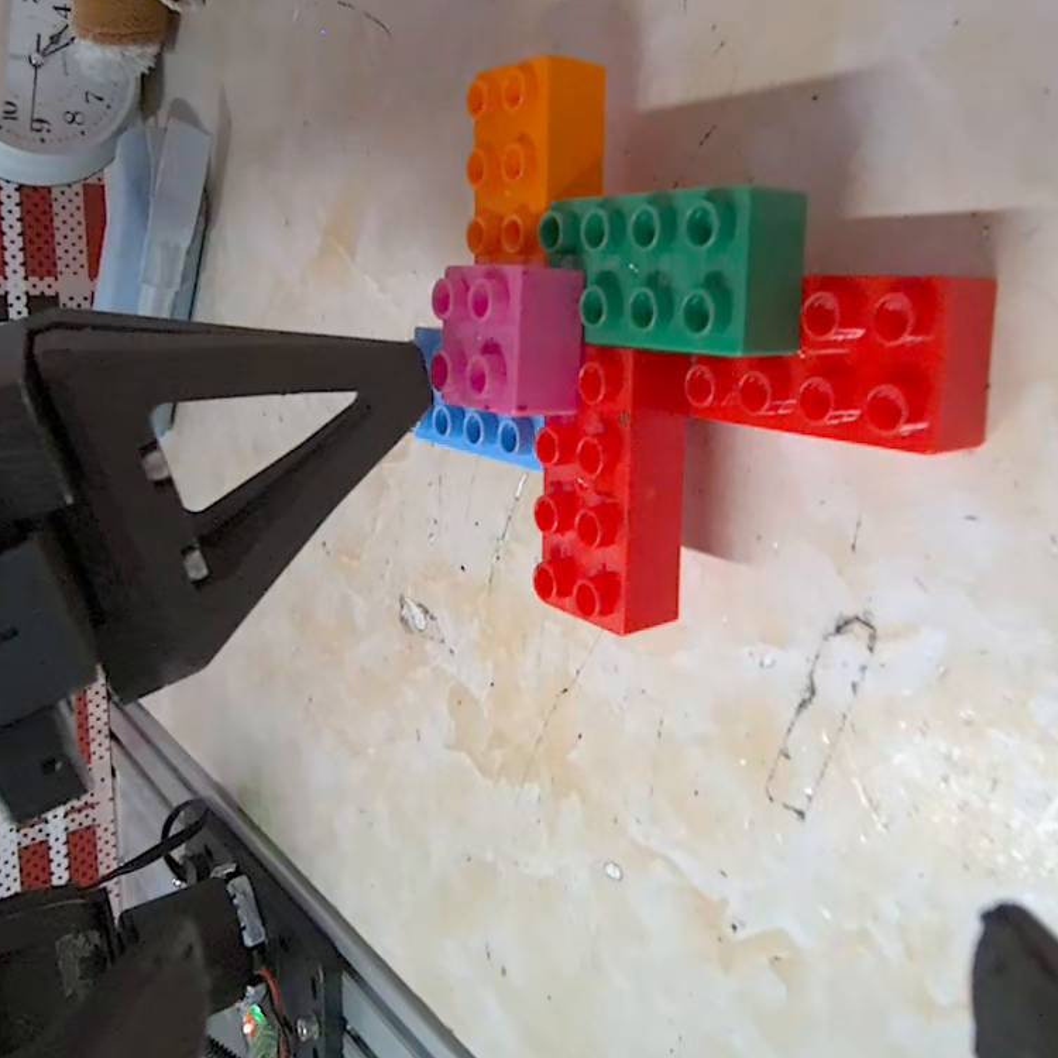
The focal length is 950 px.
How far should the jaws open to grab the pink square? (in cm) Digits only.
3.5
